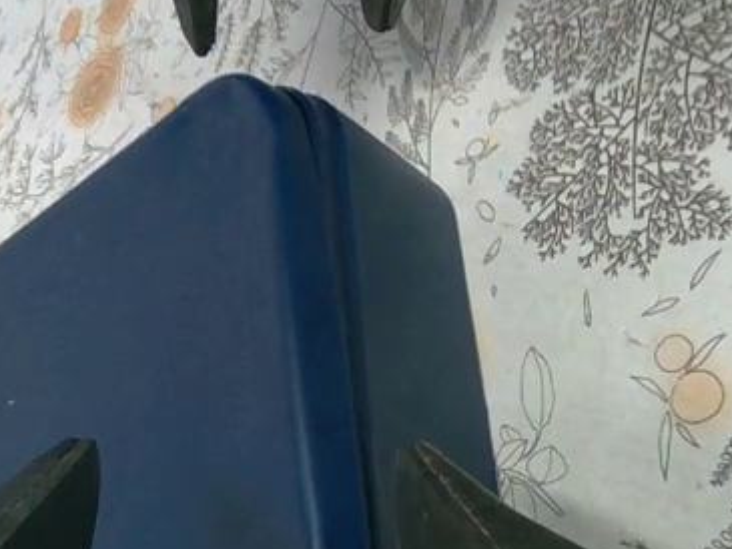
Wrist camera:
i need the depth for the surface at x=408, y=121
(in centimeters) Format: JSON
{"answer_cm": 26.5}
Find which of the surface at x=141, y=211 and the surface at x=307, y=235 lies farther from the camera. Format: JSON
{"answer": "surface at x=141, y=211"}
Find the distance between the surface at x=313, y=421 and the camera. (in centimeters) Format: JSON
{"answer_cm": 16.4}
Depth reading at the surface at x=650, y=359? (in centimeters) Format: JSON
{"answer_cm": 19.7}
